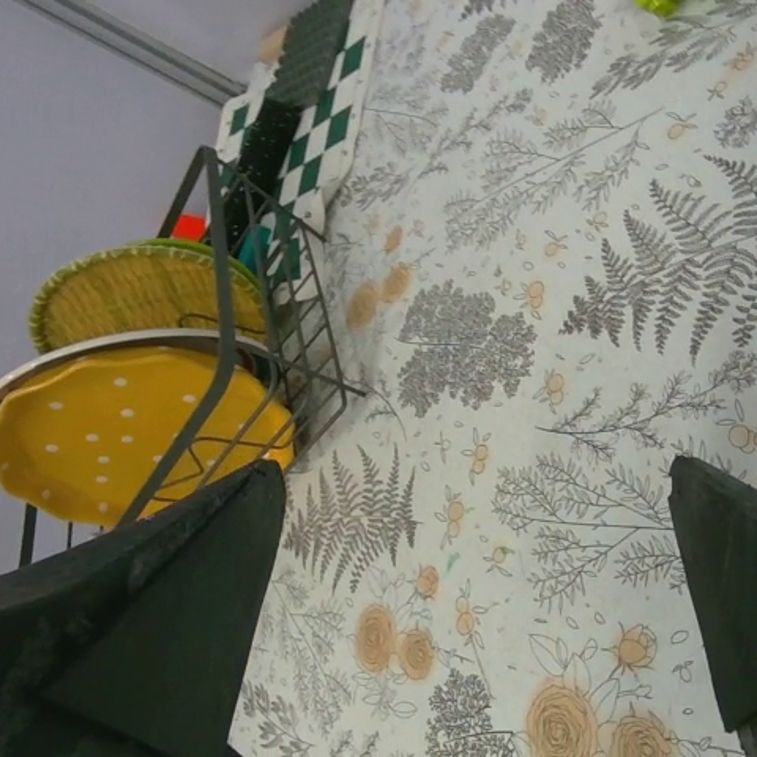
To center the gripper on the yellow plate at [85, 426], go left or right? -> Left
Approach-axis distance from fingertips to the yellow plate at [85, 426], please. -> 181 millimeters
